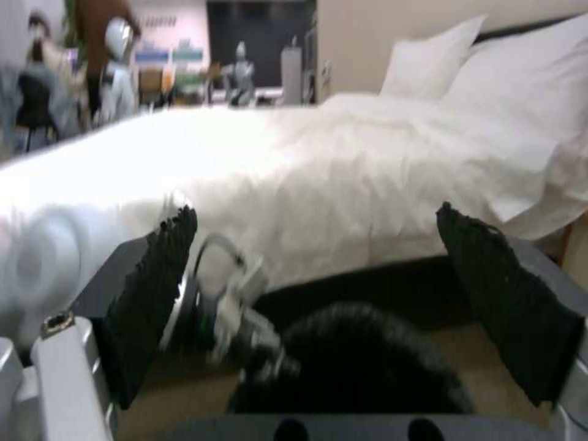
So is the spot at x=478, y=163 further from the camera than 20 inches, would you say?
A: No B: Yes
Answer: B: Yes
How far is the spot at x=451, y=53 from me, looking through this camera?
A: 59 inches B: 37 inches
Answer: A: 59 inches
Is the spot at x=574, y=65 at a shallower depth than the spot at x=562, y=161?
A: Yes B: No
Answer: B: No
farther from camera: the spot at x=302, y=283 than the spot at x=186, y=390?
A: Yes B: No
Answer: B: No
what depth is the spot at x=519, y=41 at
A: 47 inches B: 78 inches C: 28 inches
Answer: A: 47 inches
